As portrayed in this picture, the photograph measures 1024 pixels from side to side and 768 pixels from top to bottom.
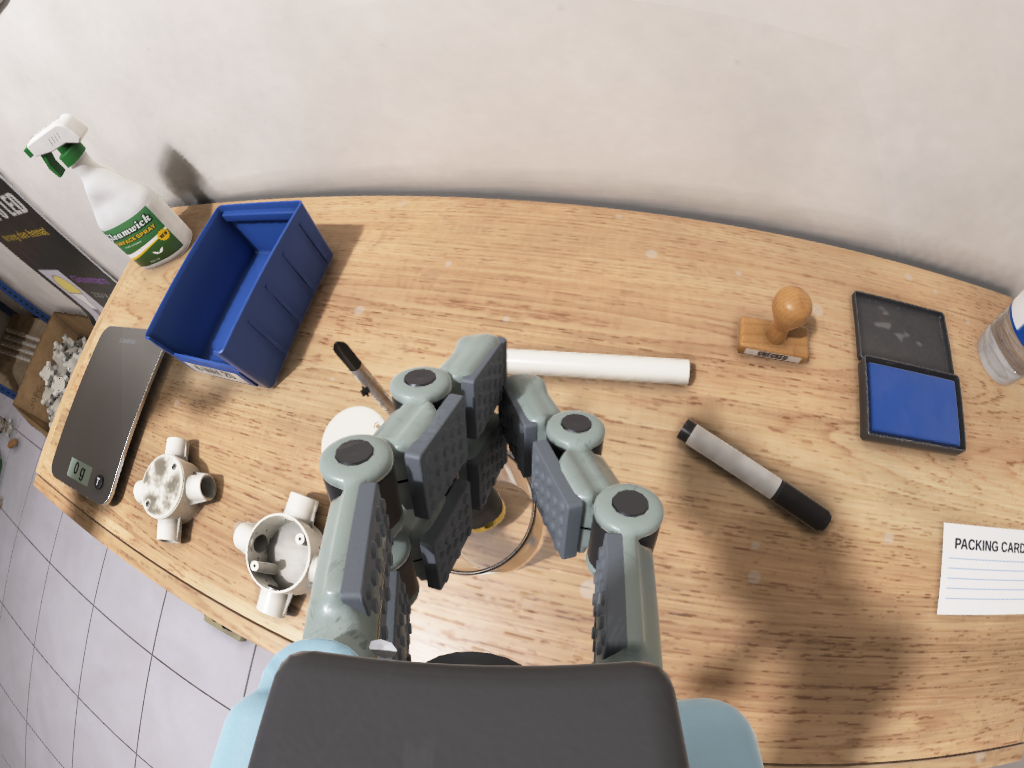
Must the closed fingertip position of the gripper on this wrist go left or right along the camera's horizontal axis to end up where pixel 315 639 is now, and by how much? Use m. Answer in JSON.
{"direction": "left", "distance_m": 0.024}

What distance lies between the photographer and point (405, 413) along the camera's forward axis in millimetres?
107

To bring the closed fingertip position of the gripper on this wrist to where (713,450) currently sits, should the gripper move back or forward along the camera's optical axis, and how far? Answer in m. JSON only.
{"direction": "forward", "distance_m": 0.194}

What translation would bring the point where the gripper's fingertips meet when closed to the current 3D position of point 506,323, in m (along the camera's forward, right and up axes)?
(0.284, -0.002, 0.061)

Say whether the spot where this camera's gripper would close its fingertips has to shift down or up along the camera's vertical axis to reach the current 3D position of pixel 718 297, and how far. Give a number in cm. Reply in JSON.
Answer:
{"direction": "up", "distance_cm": 8.4}

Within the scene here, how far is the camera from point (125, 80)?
1.301ft

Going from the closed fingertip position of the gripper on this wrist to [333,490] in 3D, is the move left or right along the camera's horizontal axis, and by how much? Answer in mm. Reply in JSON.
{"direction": "left", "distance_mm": 31}

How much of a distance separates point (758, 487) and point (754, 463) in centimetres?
1.8

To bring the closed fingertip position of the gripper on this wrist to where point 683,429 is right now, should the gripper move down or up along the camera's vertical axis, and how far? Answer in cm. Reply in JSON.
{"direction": "down", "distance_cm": 2.5}

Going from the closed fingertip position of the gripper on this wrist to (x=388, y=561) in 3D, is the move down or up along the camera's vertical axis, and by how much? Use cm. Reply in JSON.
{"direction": "down", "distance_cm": 2.5}

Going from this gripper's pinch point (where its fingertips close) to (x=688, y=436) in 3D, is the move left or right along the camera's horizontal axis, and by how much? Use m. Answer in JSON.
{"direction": "right", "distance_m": 0.132}

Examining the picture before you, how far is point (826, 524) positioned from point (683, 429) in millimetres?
132

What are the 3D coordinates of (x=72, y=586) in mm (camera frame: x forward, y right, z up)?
(1249, -1667, -768)

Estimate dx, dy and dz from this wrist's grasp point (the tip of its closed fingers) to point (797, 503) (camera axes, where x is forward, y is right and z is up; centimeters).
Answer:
(16.4, 20.8, -7.7)

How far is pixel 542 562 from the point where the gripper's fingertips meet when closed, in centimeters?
23.3

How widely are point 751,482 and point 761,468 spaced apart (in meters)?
0.01

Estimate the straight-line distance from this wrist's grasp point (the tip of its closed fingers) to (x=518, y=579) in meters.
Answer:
0.24

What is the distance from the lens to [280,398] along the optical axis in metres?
0.44

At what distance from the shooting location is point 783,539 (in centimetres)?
31.7

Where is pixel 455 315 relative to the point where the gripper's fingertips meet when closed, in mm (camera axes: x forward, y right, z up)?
(297, -48, 70)
